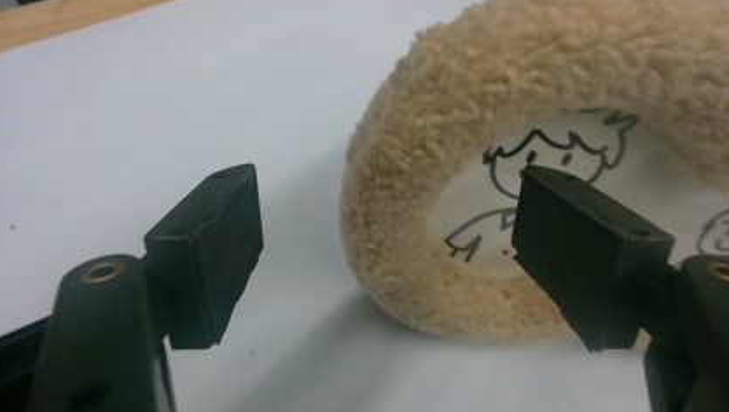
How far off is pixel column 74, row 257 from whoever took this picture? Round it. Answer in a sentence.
Its depth is about 15cm.
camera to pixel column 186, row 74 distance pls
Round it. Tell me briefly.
22cm or so.
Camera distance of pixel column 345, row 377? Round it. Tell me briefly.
15cm, roughly.
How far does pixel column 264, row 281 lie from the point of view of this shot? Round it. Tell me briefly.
Close to 16cm.
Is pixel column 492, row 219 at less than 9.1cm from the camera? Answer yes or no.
No
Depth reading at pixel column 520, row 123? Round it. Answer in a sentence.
The camera is 10cm from pixel column 520, row 123.
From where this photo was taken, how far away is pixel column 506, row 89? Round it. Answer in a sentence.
I'd estimate 9cm.
